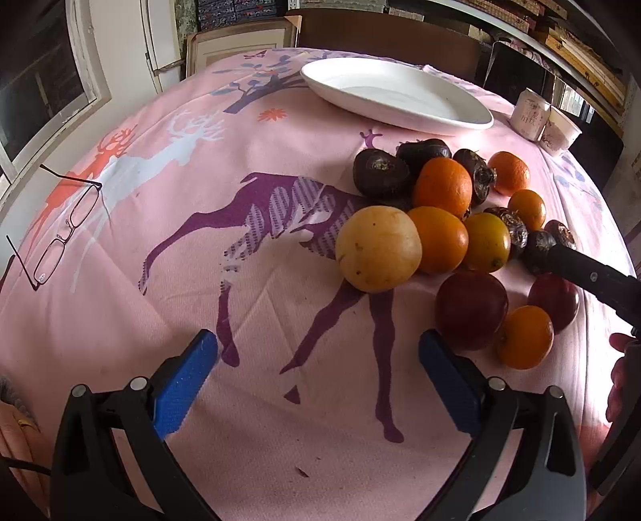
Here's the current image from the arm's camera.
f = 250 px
**Estimate the camera's range to the point at [162, 286].**
12.7 cm

**I need to know: is the point at [452, 393] over 4 cm from the camera?**
yes

**Distance of the point at [404, 344] from the lens?**
11.4 cm

**From the camera's point of view, which is nearer: the point at [358, 436] or the point at [285, 271]?**
the point at [358, 436]

**How much distance lies between the point at [373, 220] and the point at [285, 271], point to point?**
5.6 cm

**How far is the point at [404, 344] away from the point at [474, 259]?**
6.3 cm

**What is the distance between the point at [358, 436] and the point at [452, 393], measured point to point?**
4.6 cm

